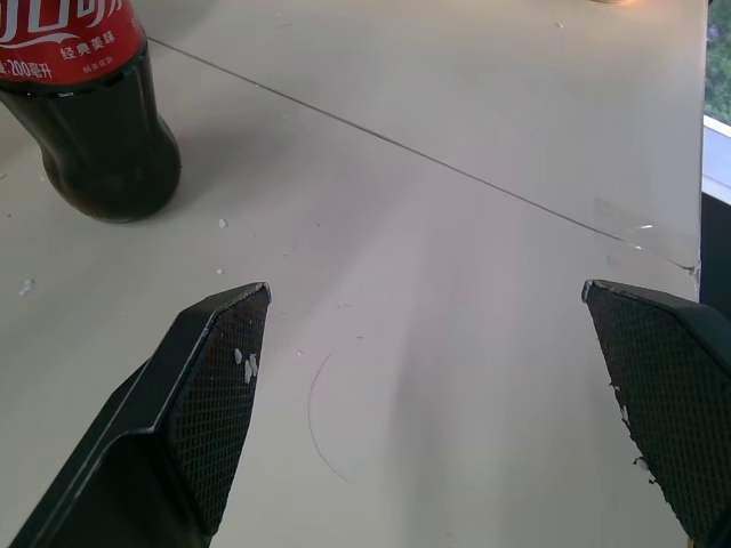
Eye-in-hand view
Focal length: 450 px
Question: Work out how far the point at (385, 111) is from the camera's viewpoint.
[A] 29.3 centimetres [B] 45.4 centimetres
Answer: A

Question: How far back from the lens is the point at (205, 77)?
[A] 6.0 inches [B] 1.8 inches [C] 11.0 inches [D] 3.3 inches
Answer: C

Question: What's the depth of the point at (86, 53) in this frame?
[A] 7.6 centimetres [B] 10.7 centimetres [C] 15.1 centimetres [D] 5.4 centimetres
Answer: C

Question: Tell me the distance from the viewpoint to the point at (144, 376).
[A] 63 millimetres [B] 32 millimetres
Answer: A

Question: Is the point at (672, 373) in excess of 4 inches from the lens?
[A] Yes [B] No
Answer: B

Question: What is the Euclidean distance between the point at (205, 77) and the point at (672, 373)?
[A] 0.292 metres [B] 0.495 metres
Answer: A

